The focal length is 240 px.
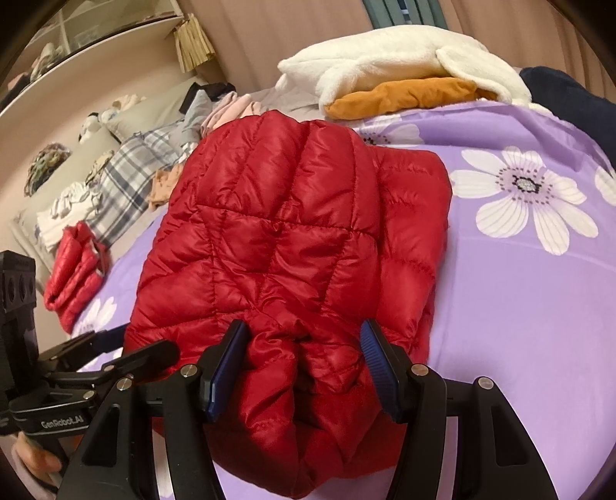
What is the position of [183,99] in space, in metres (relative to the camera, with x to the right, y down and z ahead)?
(-0.723, -0.961, 0.998)

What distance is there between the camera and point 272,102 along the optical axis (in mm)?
937

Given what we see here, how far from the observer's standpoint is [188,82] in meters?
1.06

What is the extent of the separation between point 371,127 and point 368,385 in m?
0.43

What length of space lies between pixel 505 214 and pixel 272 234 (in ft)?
0.83

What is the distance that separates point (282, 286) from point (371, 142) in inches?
15.97

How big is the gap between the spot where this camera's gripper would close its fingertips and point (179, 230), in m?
0.10

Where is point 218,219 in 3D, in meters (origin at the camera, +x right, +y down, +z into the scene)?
(-0.050, -0.025, 0.126)

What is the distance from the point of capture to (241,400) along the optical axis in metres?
0.08

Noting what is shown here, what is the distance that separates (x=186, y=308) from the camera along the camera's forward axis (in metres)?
0.12

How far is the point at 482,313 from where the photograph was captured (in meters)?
0.14

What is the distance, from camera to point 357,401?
0.10 m

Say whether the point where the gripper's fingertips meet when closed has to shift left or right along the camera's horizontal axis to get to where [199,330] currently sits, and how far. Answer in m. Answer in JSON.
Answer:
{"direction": "left", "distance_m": 0.062}

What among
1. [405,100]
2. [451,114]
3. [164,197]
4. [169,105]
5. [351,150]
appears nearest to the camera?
[351,150]

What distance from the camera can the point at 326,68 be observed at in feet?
1.20

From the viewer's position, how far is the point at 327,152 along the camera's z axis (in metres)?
0.13

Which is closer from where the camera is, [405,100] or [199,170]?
[199,170]

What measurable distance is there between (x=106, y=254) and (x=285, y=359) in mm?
801

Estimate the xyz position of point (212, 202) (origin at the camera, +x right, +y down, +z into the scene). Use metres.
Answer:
(-0.055, -0.036, 0.128)

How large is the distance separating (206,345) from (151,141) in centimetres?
111.6

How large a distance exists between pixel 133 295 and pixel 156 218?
0.33 metres

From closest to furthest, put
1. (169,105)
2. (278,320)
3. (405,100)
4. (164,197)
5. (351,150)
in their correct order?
(278,320), (351,150), (405,100), (164,197), (169,105)

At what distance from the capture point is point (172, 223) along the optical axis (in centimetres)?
14.4

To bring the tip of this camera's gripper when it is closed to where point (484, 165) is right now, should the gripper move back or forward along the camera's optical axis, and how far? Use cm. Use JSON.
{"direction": "forward", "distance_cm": 13.1}

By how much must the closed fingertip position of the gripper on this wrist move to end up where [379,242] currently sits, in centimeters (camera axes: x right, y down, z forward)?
(4.2, -4.9, 0.9)

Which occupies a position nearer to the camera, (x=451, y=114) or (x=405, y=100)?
(x=451, y=114)

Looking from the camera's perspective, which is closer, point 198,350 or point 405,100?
point 198,350
